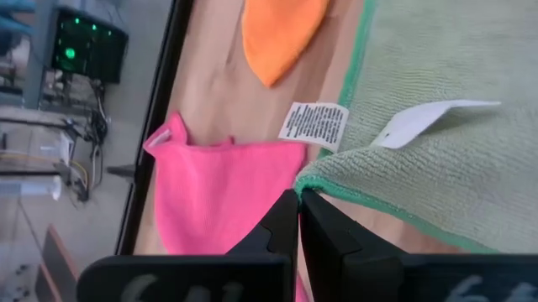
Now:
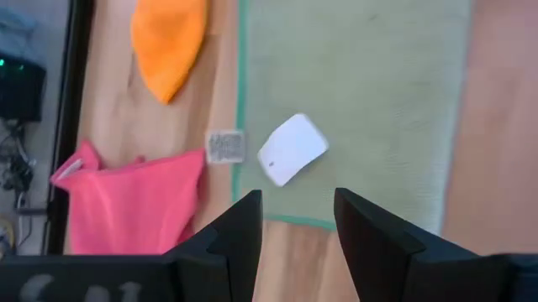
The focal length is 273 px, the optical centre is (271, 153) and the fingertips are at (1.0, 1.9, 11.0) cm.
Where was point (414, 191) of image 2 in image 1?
out of view
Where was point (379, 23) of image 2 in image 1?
out of view
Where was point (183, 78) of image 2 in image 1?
[291, 62]
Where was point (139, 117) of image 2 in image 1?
[235, 96]
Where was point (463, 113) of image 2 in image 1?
out of view
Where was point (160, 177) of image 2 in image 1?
[252, 161]
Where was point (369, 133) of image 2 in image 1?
out of view
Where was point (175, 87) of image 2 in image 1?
[280, 71]
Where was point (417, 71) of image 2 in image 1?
out of view
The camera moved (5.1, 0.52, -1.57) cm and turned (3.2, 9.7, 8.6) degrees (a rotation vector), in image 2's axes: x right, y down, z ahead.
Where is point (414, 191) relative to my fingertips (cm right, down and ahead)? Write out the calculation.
In image 1: out of view, so can't triangulate
Estimated depth: about 17.4 cm
Right of the camera = (x - centre x) * depth / focal length = (414 - 271) * 17.4 / 273 = 9.1 cm
Down from the camera = (y - centre y) * depth / focal length = (191 - 153) * 17.4 / 273 = 2.4 cm
Offset = (right, down, depth) - fingertips = (9.1, 2.4, 17.4) - (1.0, 1.9, 11.0) = (8.1, 0.5, 6.4) cm
Would the fingertips close on that exact spot? no
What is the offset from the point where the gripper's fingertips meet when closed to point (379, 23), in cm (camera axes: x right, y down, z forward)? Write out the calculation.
In image 1: out of view, so can't triangulate
Estimated depth: about 18.7 cm
Right of the camera: about 7.5 cm
Down from the camera: about -9.1 cm
Offset = (right, down, depth) - fingertips = (7.5, -9.1, 18.7) - (1.0, 1.9, 11.0) = (6.5, -11.0, 7.7) cm
Would the fingertips close on that exact spot? no
